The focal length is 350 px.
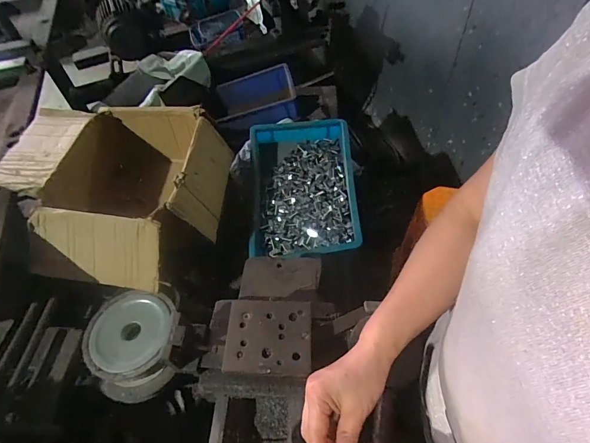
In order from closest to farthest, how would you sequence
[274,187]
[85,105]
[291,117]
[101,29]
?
[274,187] < [291,117] < [101,29] < [85,105]

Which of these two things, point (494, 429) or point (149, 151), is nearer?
point (494, 429)

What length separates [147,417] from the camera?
61.0 cm

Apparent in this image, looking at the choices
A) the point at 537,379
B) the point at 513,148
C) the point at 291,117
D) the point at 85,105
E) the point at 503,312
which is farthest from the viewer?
the point at 85,105

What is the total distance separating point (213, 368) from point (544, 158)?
0.443 meters

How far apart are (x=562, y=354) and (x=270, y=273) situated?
45.1 centimetres

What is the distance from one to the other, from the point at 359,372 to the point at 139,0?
139.8cm

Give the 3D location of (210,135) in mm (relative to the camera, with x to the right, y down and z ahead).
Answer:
(-196, -198, 799)

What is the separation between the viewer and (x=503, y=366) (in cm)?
22.3

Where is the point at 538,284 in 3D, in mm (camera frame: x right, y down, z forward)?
(137, 35, 198)

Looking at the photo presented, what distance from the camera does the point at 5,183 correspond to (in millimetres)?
670

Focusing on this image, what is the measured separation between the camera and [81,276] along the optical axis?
671mm

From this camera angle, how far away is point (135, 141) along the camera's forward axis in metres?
0.868

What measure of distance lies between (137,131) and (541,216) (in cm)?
88.4

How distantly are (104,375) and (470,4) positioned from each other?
1402mm

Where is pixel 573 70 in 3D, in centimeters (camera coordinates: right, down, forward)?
(16.7, -9.0, 21.2)

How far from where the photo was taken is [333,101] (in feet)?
3.823

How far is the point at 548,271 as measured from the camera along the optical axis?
196 mm

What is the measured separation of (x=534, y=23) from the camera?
1.016 meters

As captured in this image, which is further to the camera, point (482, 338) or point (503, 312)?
point (482, 338)

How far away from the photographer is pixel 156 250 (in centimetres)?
63.3

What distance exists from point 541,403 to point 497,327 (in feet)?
0.145
